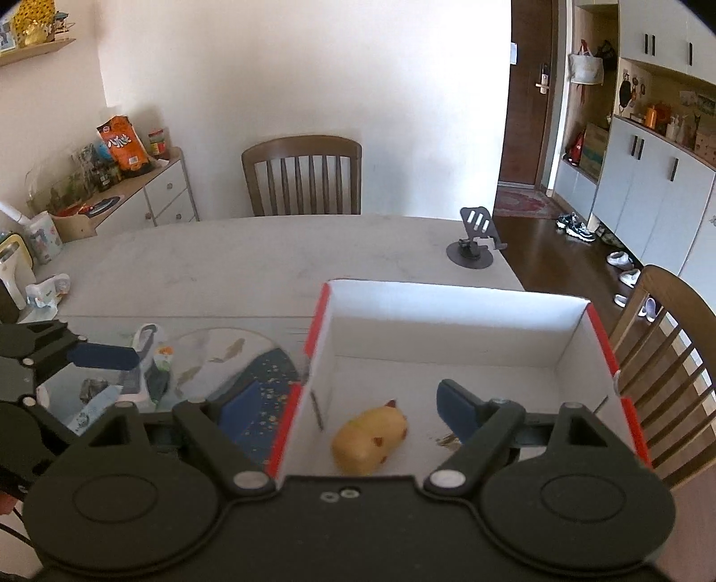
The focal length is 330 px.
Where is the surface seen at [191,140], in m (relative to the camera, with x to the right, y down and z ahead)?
(-0.639, -0.669, 1.122)

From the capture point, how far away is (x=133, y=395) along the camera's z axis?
0.961 feet

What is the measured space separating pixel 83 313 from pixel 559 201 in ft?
10.46

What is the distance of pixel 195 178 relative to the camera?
123.9cm

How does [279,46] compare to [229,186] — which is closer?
[279,46]

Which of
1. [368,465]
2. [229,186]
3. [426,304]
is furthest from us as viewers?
[229,186]

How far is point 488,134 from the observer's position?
107.4 centimetres

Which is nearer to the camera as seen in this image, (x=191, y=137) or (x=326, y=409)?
(x=326, y=409)

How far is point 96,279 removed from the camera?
1.799 ft

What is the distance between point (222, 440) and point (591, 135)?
9.344 feet

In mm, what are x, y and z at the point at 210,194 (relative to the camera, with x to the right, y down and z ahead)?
(-597, -480, 1288)

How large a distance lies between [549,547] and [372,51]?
4.148 feet

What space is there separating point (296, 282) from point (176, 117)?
109.0 centimetres

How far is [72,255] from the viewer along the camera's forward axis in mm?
643

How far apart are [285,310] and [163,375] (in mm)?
188

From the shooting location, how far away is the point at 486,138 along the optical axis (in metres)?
1.09

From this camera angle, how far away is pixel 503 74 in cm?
90.4

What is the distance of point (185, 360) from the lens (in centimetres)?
39.1

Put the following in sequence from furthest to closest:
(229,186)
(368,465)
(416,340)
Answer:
(229,186)
(416,340)
(368,465)

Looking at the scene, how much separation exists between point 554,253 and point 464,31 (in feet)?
5.11

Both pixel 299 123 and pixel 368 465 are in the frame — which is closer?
pixel 368 465

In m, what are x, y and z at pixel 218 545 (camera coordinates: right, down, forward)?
(-0.020, 0.036, 0.038)

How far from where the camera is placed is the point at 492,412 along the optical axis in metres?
0.10
